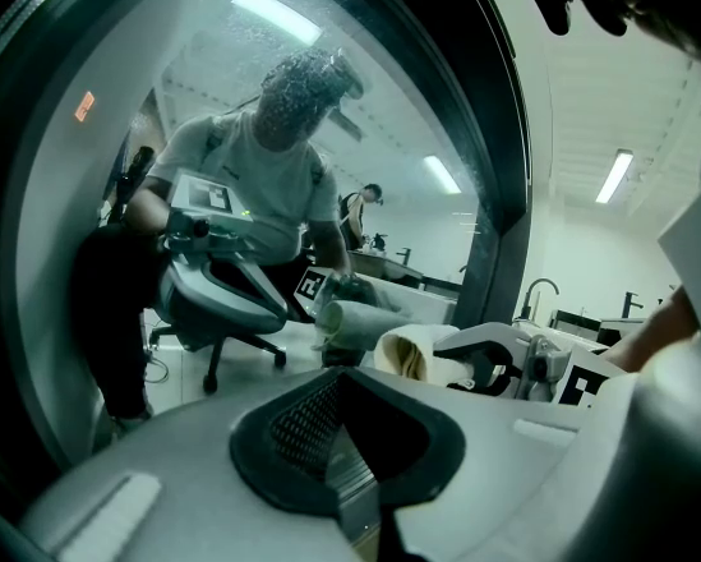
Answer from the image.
Input: Estimate depth: the point at (270, 202). Use cm. Return JSON.
Output: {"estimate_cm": 48.6}
Input: Estimate depth: the point at (466, 280). Use cm. Return JSON.
Output: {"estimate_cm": 62.2}
Input: Estimate depth: the point at (457, 340). Use cm. Return JSON.
Output: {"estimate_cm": 17.6}
Input: Estimate depth: the point at (270, 187). Use cm. Return JSON.
Output: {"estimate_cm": 46.9}
Input: Estimate depth: the point at (488, 270). Use cm. Return JSON.
Output: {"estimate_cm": 57.5}
Input: Estimate depth: the point at (314, 211). Use cm. Return JSON.
Output: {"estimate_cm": 57.7}
Input: What distance separates the point at (379, 267) from the camera, in cm? Return JSON.
Output: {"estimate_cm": 168.5}
Input: Between the point at (270, 202) and the point at (270, 187), what's the distance, in cm? Return JSON.
Output: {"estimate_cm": 4.2}
